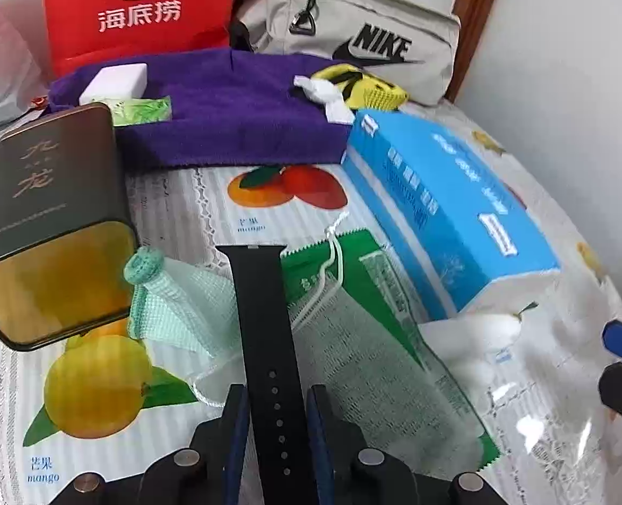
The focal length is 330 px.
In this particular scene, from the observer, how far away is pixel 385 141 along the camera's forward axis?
0.202 metres

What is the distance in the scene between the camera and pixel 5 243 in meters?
0.081

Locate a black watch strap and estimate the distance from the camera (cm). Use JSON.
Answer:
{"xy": [266, 341], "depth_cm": 12.0}

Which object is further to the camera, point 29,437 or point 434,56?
point 434,56

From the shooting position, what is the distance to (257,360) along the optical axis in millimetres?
115

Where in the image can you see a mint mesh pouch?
(179, 309)

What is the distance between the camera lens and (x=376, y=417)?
0.113 m

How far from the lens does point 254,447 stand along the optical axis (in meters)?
0.107

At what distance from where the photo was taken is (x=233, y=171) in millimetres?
228

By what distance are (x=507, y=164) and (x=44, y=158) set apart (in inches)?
20.29

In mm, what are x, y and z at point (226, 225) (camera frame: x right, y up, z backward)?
(-50, 17, -193)

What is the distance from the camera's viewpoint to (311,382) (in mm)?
117

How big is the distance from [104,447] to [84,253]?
0.078 m

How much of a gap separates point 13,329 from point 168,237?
10.0 cm

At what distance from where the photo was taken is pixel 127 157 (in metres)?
0.193

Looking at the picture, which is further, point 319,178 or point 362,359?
point 319,178

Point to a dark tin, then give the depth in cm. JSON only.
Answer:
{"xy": [50, 228], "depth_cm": 8.9}

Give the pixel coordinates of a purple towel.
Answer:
[228, 110]

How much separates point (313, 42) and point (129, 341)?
40.6 centimetres

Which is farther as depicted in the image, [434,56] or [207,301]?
[434,56]

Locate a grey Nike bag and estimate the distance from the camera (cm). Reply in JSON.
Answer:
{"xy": [352, 40], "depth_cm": 37.3}

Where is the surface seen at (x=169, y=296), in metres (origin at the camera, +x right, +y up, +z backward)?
(-0.048, -0.014, -0.103)

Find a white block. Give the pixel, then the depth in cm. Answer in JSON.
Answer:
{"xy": [115, 83], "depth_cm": 23.9}
